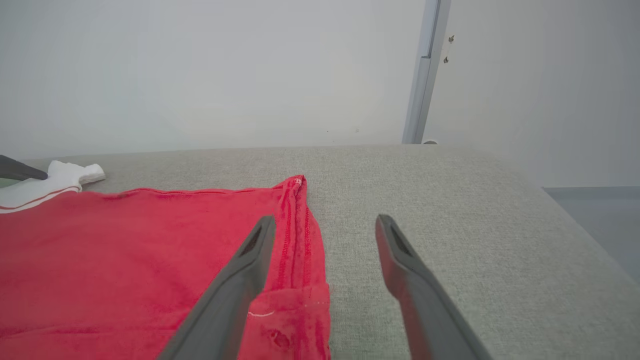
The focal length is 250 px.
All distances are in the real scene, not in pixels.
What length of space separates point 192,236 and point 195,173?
13.5 cm

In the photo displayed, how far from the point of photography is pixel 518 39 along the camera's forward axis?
0.474m

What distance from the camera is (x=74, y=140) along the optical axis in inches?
20.92

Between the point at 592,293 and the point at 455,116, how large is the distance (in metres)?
0.483

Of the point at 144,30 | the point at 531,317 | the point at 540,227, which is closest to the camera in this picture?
the point at 531,317

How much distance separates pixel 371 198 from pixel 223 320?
221 mm

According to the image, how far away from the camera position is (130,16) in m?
0.405

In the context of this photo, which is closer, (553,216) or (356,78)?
(553,216)

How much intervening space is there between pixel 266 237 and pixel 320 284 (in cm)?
10.1

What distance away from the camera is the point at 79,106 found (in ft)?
1.603

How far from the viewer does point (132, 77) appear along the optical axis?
18.25 inches

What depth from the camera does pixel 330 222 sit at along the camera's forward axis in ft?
0.781

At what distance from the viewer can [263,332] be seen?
0.470 ft

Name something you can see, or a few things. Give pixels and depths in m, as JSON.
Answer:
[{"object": "vertical post", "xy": [425, 75], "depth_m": 0.501}]

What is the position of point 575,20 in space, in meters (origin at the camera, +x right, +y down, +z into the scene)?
(0.503, -0.350, 0.450)

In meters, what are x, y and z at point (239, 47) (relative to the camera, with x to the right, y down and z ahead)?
(-0.148, -0.276, 0.446)

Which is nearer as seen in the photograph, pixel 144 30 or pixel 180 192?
pixel 180 192

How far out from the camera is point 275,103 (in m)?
0.512
